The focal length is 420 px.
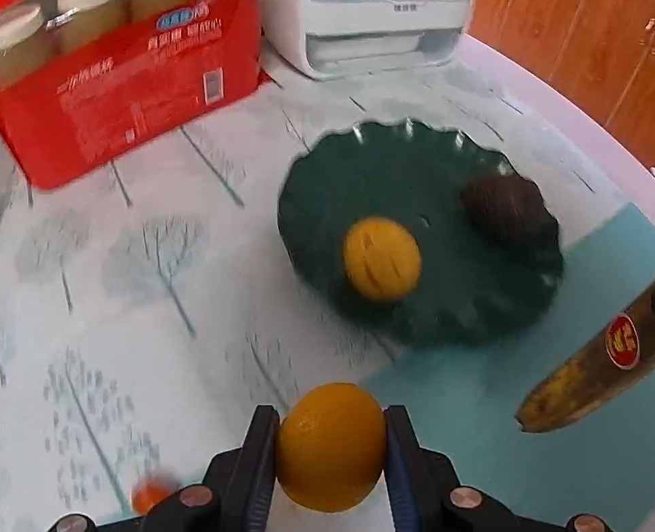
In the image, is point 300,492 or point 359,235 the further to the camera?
point 359,235

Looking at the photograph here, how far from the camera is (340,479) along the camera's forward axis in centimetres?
9.5

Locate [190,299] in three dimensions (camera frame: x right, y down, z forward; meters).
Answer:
(-0.102, 0.024, 0.298)

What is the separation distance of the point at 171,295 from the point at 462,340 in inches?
8.38

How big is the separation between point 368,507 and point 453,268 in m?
0.189

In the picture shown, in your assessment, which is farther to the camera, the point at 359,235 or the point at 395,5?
the point at 395,5

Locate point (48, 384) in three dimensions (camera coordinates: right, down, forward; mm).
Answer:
(-209, 83, 250)

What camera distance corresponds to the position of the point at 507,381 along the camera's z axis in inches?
10.79

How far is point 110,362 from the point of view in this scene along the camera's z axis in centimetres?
26.5

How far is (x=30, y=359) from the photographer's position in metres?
0.259

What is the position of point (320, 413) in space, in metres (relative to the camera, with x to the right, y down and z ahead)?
(-0.002, 0.037, 0.100)

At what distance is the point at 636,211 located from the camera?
0.398 metres

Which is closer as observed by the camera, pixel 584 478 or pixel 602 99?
pixel 584 478

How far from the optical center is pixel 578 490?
22.7 centimetres

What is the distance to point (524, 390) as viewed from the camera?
0.888 feet

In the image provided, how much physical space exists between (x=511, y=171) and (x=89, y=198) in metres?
0.408

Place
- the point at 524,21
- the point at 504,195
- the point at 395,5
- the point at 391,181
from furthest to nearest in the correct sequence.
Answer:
the point at 524,21
the point at 395,5
the point at 391,181
the point at 504,195

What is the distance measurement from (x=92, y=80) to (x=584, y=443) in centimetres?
49.7

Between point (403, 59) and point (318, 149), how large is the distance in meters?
0.252

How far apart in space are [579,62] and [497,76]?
143.5 cm

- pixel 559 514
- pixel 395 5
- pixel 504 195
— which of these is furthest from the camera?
pixel 395 5

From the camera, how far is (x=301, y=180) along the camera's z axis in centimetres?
34.1

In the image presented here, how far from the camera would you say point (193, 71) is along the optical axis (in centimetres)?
37.0
